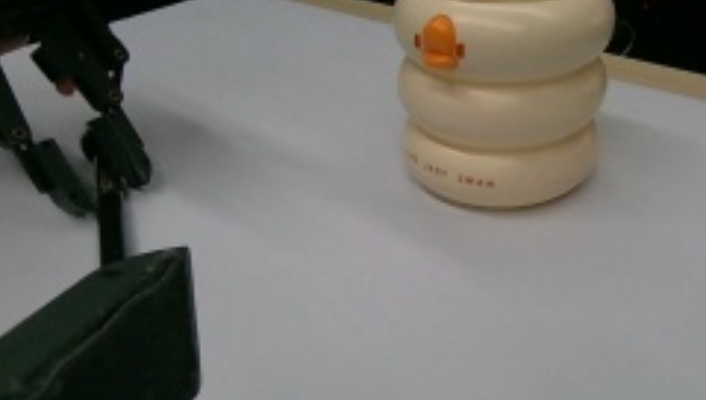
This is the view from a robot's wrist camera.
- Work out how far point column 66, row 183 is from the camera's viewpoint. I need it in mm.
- 329 millimetres.
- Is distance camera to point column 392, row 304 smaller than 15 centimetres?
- Nope.
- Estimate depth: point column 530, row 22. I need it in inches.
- 10.0 inches.
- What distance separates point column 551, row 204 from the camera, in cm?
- 30.6 centimetres.
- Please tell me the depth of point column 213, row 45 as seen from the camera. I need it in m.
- 0.556 metres.
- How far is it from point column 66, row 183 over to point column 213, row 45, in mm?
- 258 millimetres.
